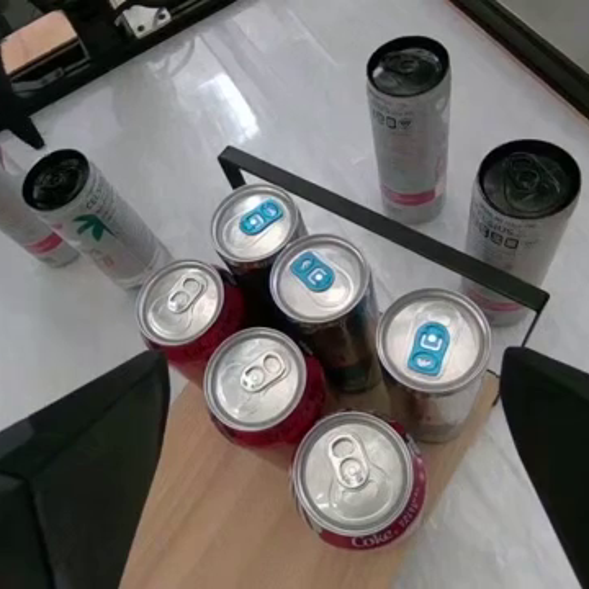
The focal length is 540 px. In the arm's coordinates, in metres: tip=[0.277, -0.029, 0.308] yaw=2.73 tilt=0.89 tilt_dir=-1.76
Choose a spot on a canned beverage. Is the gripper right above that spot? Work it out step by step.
Canned beverage: pixel (357, 473)
Spot straight below the gripper: (398, 493)
Gap right in the image ~ -0.017 m
Gap up in the image ~ 0.009 m
Image right, in the arm's axes = (cos(yaw), sin(yaw)) = (cos(2.73), sin(2.73)) = (-0.916, 0.400)
Image up, in the arm's axes = (-sin(yaw), cos(yaw)) = (-0.400, -0.916)
Move = gap right * image right + gap up * image up = -0.017 * (-0.916, 0.400) + 0.009 * (-0.400, -0.916) = (0.012, -0.015) m
Target = tip + move = (0.277, -0.029) + (0.012, -0.015) = (0.289, -0.044) m
Length of the move = sqrt(0.012**2 + (-0.015)**2) = 0.019 m
Lined up (within 0.02 m)? 0.019 < 0.02, so yes
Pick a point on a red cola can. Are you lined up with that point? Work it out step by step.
Red cola can: pixel (190, 300)
Spot straight below the gripper: (398, 493)
Gap right in the image ~ -0.105 m
Gap up in the image ~ 0.106 m
Image right, in the arm's axes = (cos(yaw), sin(yaw)) = (cos(2.73), sin(2.73)) = (-0.916, 0.400)
Image up, in the arm's axes = (-sin(yaw), cos(yaw)) = (-0.400, -0.916)
Move = gap right * image right + gap up * image up = -0.105 * (-0.916, 0.400) + 0.106 * (-0.400, -0.916) = (0.054, -0.139) m
Target = tip + move = (0.277, -0.029) + (0.054, -0.139) = (0.331, -0.168) m
Length of the move = sqrt(0.054**2 + (-0.139)**2) = 0.149 m
Lined up (within 0.02 m)? 0.149 >= 0.02, so no
